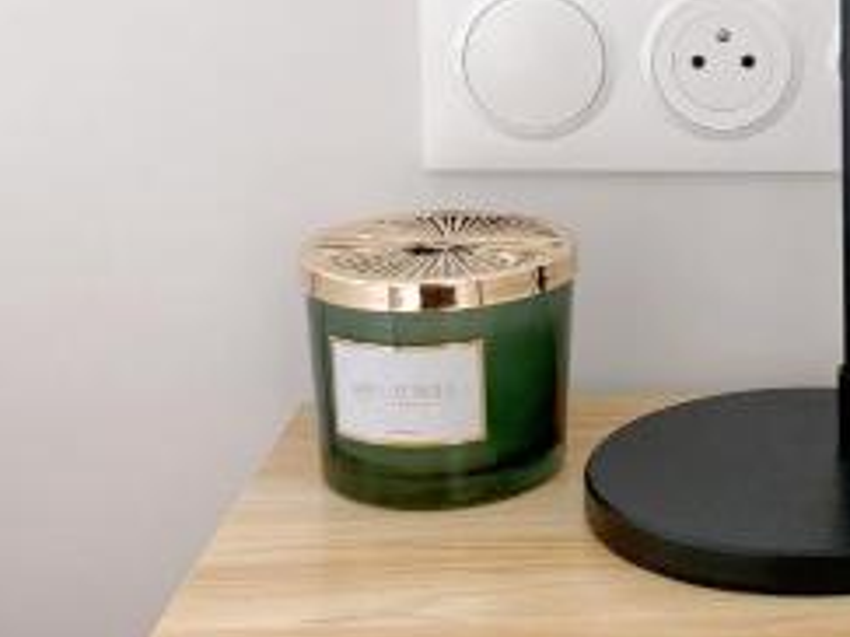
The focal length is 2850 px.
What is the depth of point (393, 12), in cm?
106.4
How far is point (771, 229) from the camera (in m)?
1.08
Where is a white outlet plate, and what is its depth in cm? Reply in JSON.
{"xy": [638, 96], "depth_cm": 106.5}
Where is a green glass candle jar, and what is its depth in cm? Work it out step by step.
Location: (438, 355)
Edge pixels: (428, 509), (449, 211)
Apparent size = √((449 − 428)² + (509 − 211)²) = 299 px
Physical size ≈ 10.0 cm
Depth = focal length × physical size / apparent size = 2850 × 10.0 / 299 = 95.3 cm
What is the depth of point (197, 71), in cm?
106.3
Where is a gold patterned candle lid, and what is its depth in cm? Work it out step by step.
Location: (435, 260)
Edge pixels: (302, 267), (571, 253)
Apparent size = √((571 − 302)² + (267 − 253)²) = 269 px
Physical size ≈ 9.1 cm
Depth = focal length × physical size / apparent size = 2850 × 9.1 / 269 = 96.4 cm
